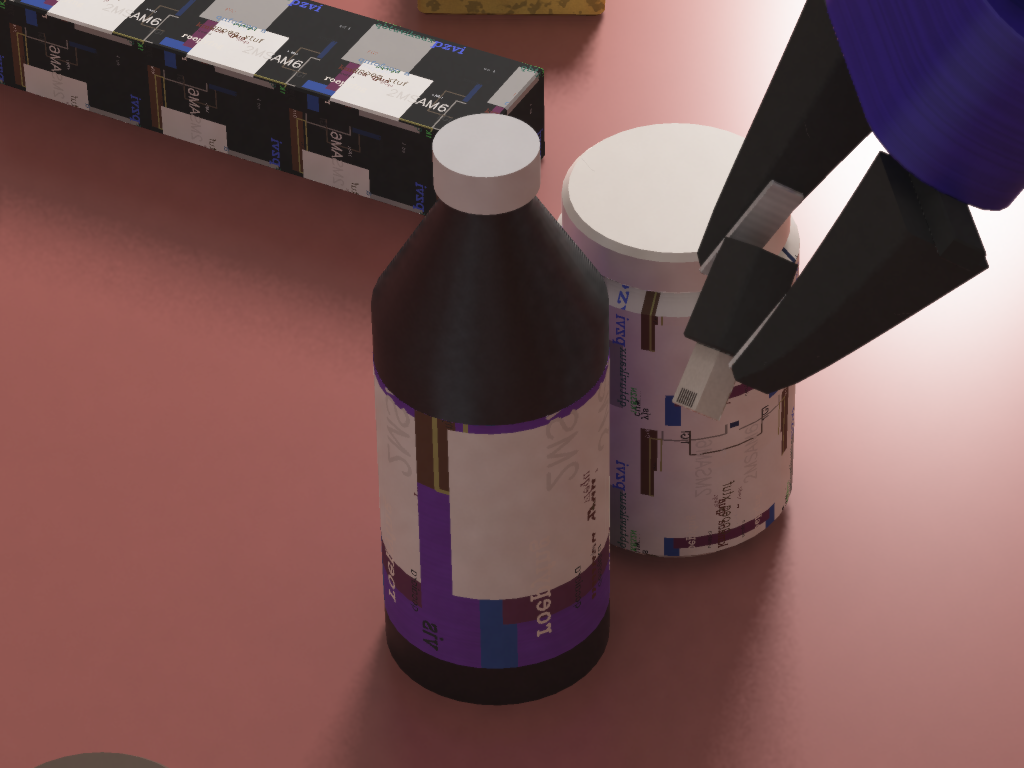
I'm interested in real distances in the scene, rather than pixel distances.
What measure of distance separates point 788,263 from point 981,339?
0.46 meters

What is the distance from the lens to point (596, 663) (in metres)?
1.36

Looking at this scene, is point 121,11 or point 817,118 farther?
point 121,11

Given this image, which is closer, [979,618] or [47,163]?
[979,618]

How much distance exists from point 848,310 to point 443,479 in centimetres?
32.7

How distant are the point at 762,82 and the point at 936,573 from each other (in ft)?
0.86

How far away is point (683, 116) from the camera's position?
5.177ft

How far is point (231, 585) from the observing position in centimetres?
139.2

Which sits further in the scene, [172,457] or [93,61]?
[93,61]

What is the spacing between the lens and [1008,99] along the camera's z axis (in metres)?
0.96

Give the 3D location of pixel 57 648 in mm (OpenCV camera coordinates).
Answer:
(-138, 80, 1371)

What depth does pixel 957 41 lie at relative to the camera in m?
0.96

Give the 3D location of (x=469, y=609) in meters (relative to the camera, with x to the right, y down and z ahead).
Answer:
(-0.012, 0.066, 1.326)

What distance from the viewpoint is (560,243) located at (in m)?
1.28

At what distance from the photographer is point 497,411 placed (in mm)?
1277

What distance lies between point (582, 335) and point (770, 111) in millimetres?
247

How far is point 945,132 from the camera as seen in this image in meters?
0.96

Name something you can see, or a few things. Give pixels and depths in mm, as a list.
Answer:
- plug (729, 320): 1026 mm
